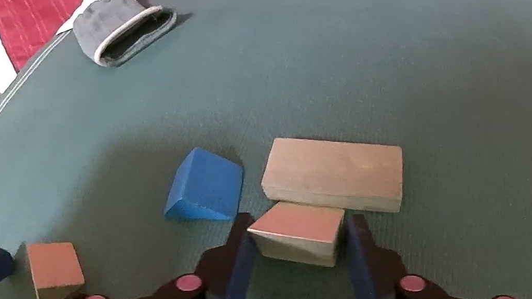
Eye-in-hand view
Prompt: Tell me if the wooden wedge located at (300, 239) is wider than 6 cm. Return a boolean.
Response: False

Prompt: Which would the camera see as farther away: the blue wedge located at (207, 186) or the wooden wedge located at (300, 239)?
Response: The blue wedge

Prompt: In this picture, how far from the camera is the long wooden block located at (334, 174)?
Response: Approx. 13.3 cm

